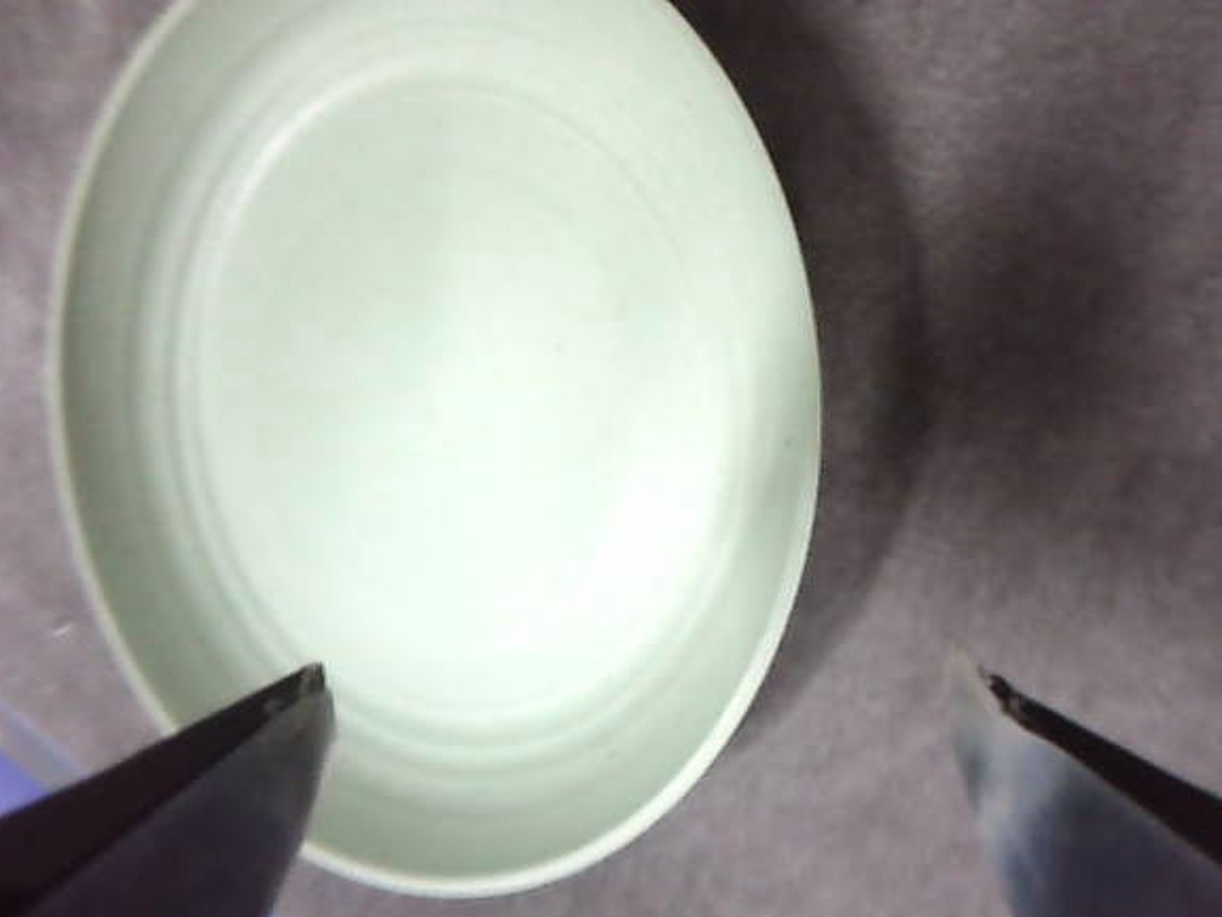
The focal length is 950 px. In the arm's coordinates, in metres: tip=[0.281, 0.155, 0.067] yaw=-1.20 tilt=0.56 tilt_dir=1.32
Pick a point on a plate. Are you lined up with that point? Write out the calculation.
Plate: pixel (441, 424)
Where the gripper would land: (747, 640)
Offset right in the image ≈ -0.078 m
Offset up in the image ≈ 0.039 m
Image right, in the arm's axes = (cos(yaw), sin(yaw)) = (cos(-1.20), sin(-1.20)) = (0.362, -0.932)
Image up, in the arm's axes = (-sin(yaw), cos(yaw)) = (0.932, 0.362)
Move = offset right × image right + offset up × image up = -0.078 × (0.362, -0.932) + 0.039 × (0.932, 0.362) = (0.008, 0.087) m
Target = tip + move = (0.281, 0.155) + (0.008, 0.087) = (0.289, 0.242) m
Distance to move = √(0.008² + 0.087²) = 0.087 m
Lined up (within 0.02 m)? 0.087 ≥ 0.02, so no
